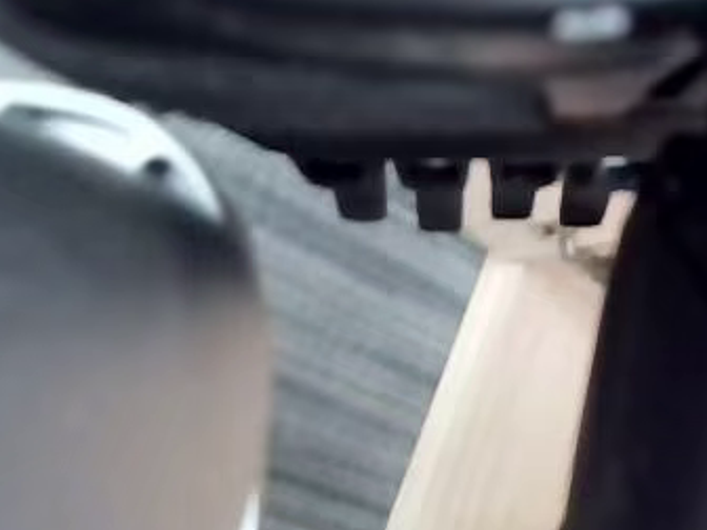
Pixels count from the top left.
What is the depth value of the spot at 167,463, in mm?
106
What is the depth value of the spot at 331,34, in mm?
45
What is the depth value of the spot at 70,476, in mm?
96
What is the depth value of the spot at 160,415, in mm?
107
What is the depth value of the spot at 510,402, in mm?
610
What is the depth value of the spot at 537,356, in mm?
618
